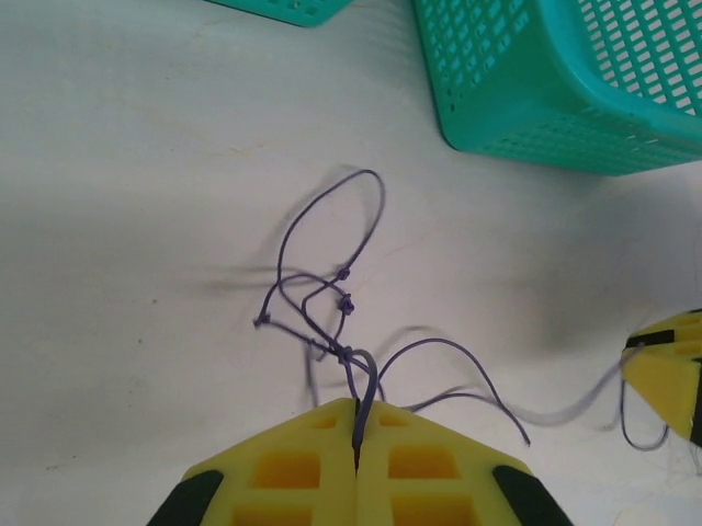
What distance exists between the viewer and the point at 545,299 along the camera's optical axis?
28.3 cm

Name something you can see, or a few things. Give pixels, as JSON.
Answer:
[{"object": "thin dark purple-black wire", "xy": [347, 305]}]

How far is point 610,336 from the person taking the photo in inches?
12.01

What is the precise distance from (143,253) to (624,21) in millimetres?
427

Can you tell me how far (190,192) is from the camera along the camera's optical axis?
0.625 ft

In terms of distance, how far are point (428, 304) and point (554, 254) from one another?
0.122 meters

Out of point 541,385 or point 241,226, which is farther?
point 541,385

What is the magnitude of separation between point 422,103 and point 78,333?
0.754 ft

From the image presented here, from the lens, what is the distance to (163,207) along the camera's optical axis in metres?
0.183

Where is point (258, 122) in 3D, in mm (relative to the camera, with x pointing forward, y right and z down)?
(217, -47, -71)

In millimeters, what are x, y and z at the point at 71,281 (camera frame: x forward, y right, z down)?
(160, -104, 7)

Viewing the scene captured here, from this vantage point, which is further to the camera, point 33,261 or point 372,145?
point 372,145

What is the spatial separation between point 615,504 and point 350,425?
272 mm

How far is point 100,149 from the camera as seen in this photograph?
0.177 m

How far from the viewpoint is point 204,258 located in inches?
7.29

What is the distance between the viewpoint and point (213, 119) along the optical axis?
0.205 metres

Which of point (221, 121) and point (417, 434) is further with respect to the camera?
point (221, 121)

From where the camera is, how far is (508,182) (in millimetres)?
299
